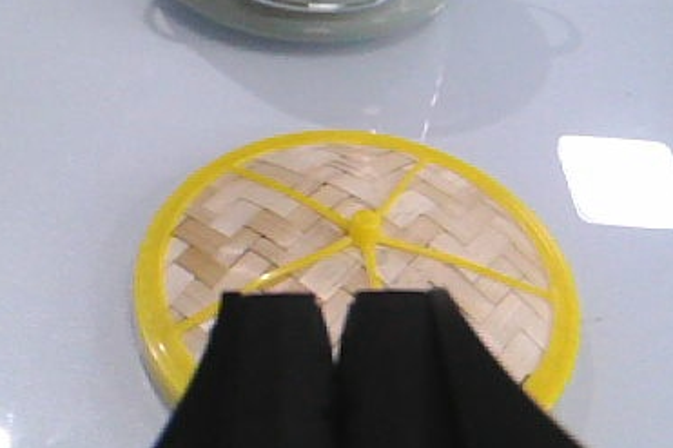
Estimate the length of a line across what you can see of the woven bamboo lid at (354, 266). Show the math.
Actual span ≈ 21.8 cm
Opposite edges: (139, 263), (568, 270)
Apparent span = √((568 - 139)² + (270 - 263)²) = 429 px
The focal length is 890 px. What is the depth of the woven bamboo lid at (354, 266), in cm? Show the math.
Distance from the camera = focal length · actual span / apparent span = 890 · 21.8 / 429 = 45.2 cm
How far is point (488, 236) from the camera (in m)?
0.462
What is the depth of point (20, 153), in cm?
52.1
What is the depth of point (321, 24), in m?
0.599
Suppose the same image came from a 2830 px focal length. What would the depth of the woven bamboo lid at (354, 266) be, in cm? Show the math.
Distance from the camera = focal length · actual span / apparent span = 2830 · 21.8 / 429 = 143.8 cm
